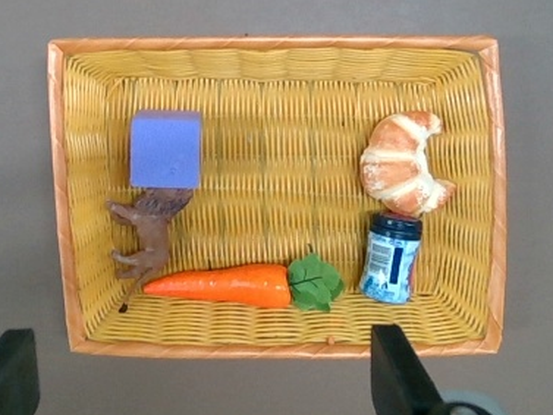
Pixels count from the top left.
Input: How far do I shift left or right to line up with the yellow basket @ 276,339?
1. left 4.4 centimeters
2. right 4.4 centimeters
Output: 2
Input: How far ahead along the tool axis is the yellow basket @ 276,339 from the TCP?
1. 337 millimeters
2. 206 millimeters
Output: 1
